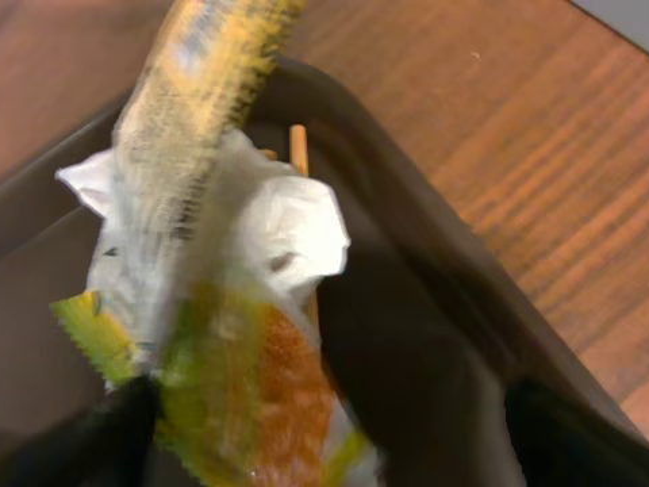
Lining my fingers up with the yellow-green wrapper at x=222, y=344 takes a sideways move of 2.0 cm left.
